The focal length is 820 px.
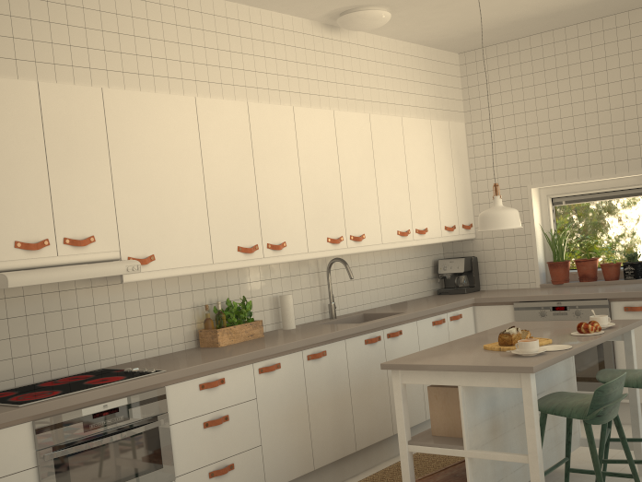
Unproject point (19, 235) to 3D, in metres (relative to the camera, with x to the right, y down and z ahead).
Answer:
(-1.32, -0.02, 3.64)

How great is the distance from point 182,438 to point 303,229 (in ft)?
5.38

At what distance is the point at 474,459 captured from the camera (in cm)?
372

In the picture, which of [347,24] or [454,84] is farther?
[454,84]

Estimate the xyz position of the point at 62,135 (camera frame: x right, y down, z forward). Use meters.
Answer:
(-1.20, -0.49, 3.84)

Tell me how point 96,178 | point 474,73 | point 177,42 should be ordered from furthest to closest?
point 474,73
point 177,42
point 96,178

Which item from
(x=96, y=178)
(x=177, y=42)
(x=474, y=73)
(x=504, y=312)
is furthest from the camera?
(x=474, y=73)

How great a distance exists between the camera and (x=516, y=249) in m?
6.54

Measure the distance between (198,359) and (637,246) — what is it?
3608mm

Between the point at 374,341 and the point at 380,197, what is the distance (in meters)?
1.12

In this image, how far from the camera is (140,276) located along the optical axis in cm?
412

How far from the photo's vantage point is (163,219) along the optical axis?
4.26m

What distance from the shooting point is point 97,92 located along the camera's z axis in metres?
4.01

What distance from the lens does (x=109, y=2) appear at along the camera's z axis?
4.12 meters

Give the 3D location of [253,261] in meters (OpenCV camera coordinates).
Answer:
(-0.39, 0.12, 4.74)

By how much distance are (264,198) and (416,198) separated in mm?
1644

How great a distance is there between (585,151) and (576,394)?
290 centimetres

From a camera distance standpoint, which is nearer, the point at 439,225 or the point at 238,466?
the point at 238,466

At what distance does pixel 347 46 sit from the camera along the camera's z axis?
221 inches

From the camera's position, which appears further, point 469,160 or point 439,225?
point 469,160

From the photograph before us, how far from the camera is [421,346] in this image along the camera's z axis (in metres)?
5.60

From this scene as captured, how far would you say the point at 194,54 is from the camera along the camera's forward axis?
14.9 feet

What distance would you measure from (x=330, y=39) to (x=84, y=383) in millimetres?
2863
